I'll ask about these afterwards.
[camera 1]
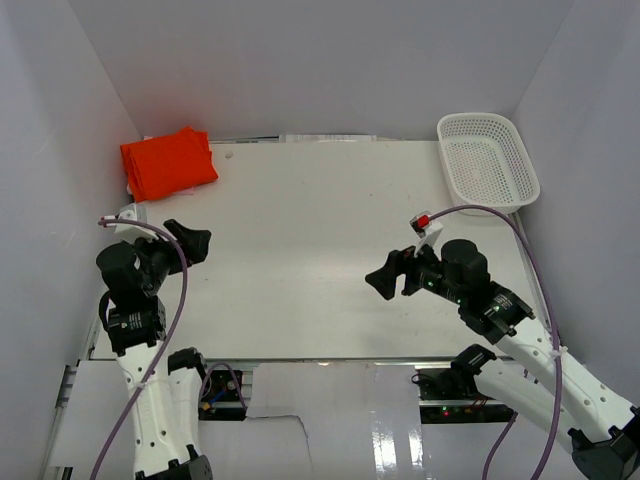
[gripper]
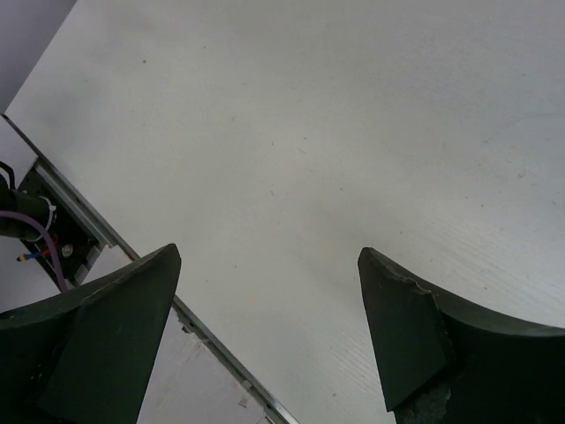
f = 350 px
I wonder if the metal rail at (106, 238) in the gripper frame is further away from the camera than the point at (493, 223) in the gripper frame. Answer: Yes
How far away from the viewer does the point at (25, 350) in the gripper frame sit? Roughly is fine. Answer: 0.06 m
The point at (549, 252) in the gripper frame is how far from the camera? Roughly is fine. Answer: 0.26 m
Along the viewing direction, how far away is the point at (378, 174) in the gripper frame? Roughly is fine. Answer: 0.33 m
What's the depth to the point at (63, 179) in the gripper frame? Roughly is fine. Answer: 0.52 m
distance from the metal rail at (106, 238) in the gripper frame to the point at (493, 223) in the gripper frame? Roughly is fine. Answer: 0.44 m
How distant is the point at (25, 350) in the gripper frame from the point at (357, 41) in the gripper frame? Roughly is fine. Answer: 0.40 m
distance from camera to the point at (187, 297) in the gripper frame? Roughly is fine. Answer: 0.38 m
